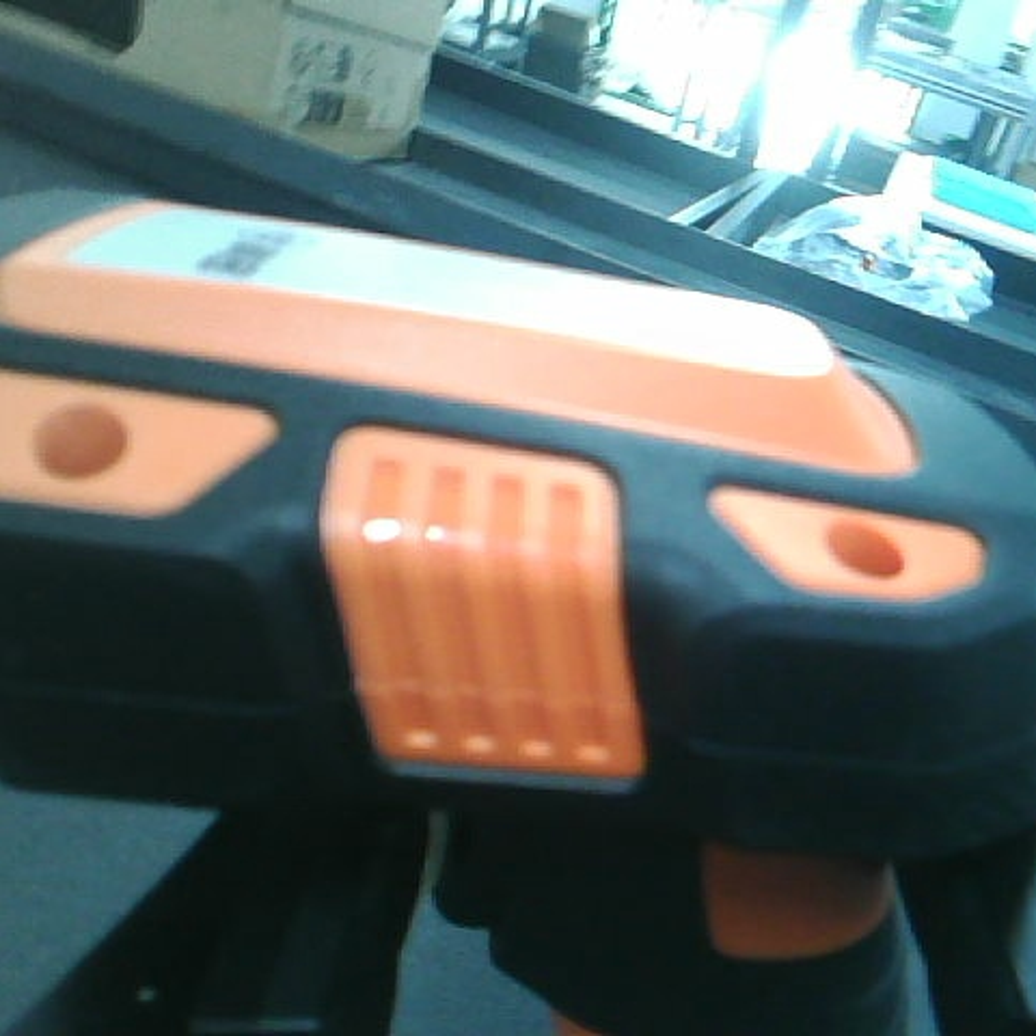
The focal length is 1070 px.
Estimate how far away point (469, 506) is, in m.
0.070
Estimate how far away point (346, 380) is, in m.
0.078
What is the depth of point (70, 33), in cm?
83.0
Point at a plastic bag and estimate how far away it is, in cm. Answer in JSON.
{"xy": [866, 242], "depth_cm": 145.9}
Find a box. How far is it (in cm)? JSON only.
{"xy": [331, 74], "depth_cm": 88.4}
